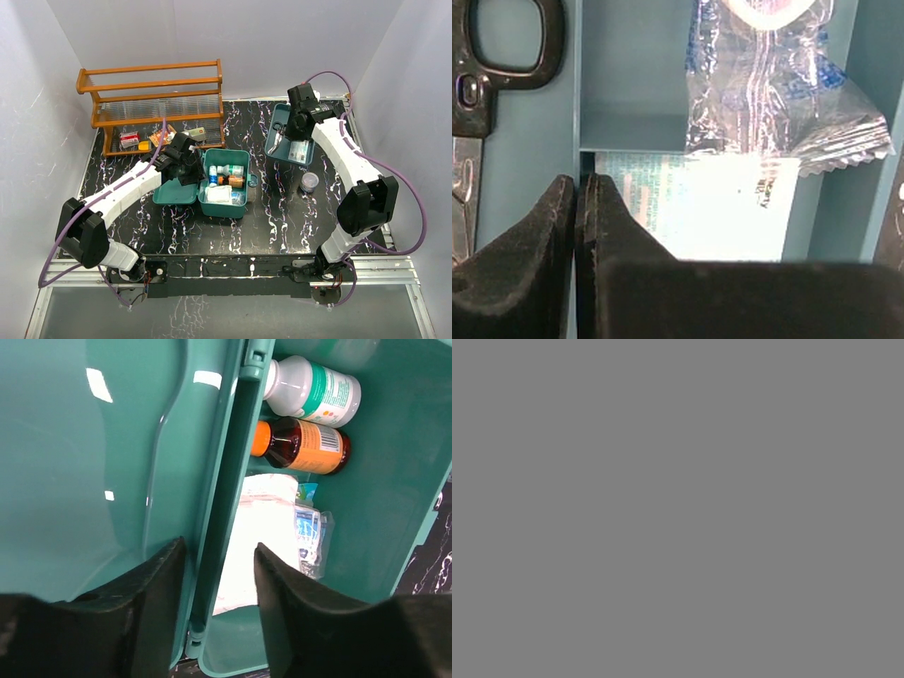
Operator: Tell me whether the surface at (614, 254) is closer to the camera than the surface at (891, 264). Yes or no?
Robot: Yes.
Operator: Determine whether the surface at (751, 200) is positioned farther from the camera than the surface at (592, 178). Yes or no?
Robot: Yes.
Operator: Report the depth value at the surface at (704, 178).
Robot: It's roughly 157 mm from the lens.
Operator: Give the depth of the surface at (453, 3) relative to the camera.
Robot: About 126 mm from the camera.
